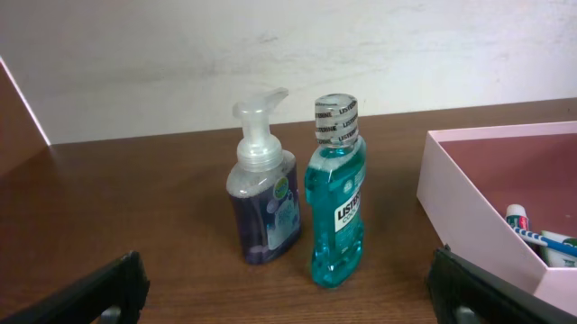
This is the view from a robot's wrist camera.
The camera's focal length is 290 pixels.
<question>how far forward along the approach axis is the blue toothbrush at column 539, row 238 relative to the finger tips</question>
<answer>roughly 13.6 cm</answer>
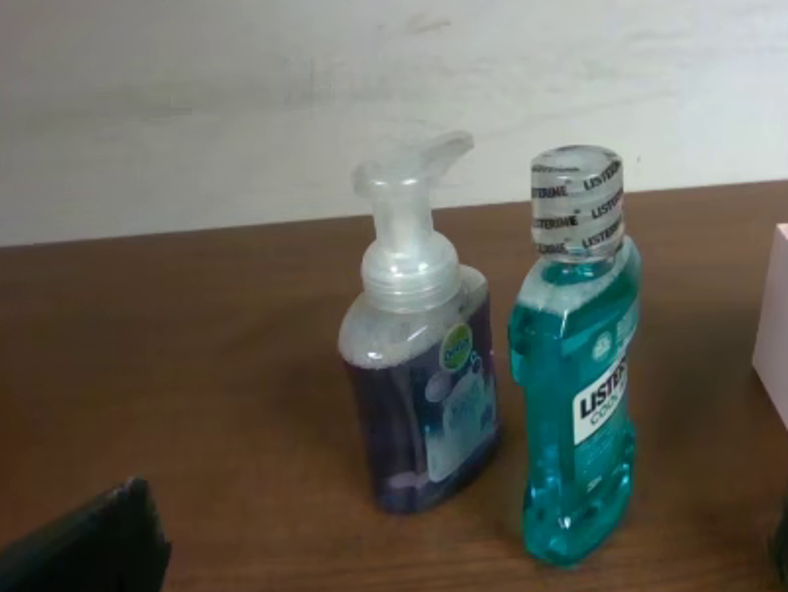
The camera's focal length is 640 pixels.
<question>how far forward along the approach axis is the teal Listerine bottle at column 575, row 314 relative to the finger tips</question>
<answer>roughly 11.5 cm</answer>
